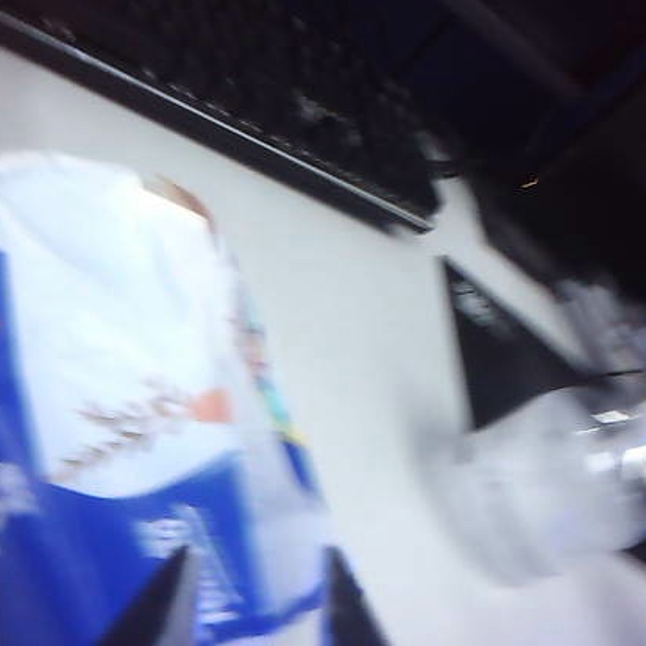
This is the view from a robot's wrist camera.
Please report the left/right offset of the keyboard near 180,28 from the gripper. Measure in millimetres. left by 78mm
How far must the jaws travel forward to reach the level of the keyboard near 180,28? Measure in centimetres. approx. 35.6cm
